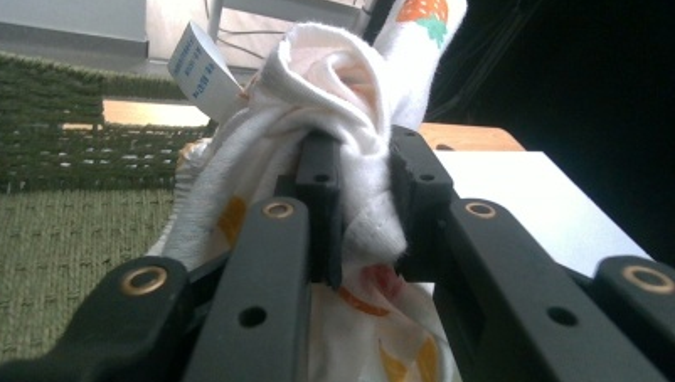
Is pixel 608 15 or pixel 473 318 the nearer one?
pixel 473 318

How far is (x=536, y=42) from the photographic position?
1339 mm

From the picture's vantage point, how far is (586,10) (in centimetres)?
117.4

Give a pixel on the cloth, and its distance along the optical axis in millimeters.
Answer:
(347,116), 102 millimeters

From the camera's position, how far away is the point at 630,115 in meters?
1.025

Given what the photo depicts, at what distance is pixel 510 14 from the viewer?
1.397 metres

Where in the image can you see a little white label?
[201, 69]

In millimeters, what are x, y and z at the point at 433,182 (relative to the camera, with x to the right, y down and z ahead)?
(22, -2, 83)

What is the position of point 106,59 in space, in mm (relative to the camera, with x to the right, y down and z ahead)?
(-893, -508, 1394)

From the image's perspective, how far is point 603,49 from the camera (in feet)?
3.650

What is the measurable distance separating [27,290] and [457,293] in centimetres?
27.9

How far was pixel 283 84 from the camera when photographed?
103mm

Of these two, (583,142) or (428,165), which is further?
(583,142)

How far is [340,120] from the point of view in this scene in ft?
0.336

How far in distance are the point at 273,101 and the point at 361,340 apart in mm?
72

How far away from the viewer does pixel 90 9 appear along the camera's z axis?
4.296 feet

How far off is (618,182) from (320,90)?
122.5 cm

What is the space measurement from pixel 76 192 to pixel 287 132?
27.1 centimetres

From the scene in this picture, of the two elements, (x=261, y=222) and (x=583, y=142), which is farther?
(x=583, y=142)
